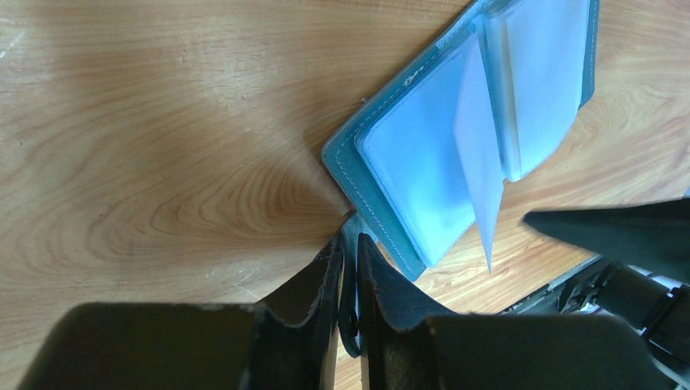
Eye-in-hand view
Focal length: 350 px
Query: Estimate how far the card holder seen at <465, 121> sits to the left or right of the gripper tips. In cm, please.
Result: The left/right displacement of the card holder seen at <465, 121> relative to the tool tip is 4.8 centimetres right.
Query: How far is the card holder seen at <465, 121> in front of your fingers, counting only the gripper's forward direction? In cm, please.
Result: The approach-axis offset between the TCP and the card holder seen at <465, 121> is 3.4 centimetres.
